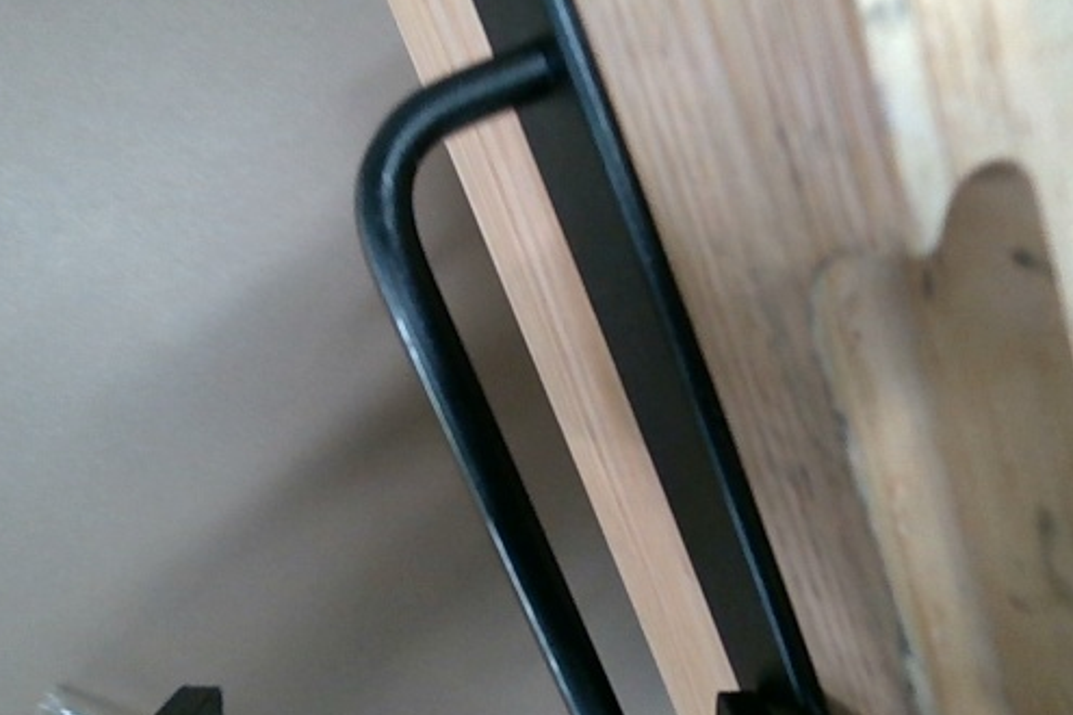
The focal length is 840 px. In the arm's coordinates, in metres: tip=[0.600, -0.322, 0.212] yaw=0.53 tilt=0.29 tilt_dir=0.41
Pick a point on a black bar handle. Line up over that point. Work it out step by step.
Black bar handle: pixel (477, 447)
Spot straight below the gripper: (354, 422)
Offset right in the picture ≈ -0.004 m
Offset up in the picture ≈ 0.052 m, after correcting for the viewing angle (in raw pixels, the point is below the landing spot)
Picture right, in the arm's axes = (cos(yaw), sin(yaw)) = (cos(0.53), sin(0.53)) = (0.863, 0.506)
Picture up, in the arm's axes = (-sin(yaw), cos(yaw)) = (-0.506, 0.863)
Move = offset right × picture right + offset up × picture up = -0.004 × (0.863, 0.506) + 0.052 × (-0.506, 0.863) = (-0.030, 0.043) m
Goal = tip + move = (0.600, -0.322) + (-0.030, 0.043) = (0.570, -0.279) m
Distance to move = √((-0.030)² + 0.043²) = 0.052 m
Lined up before the move (within 0.02 m)? 0.052 ≥ 0.02, so no
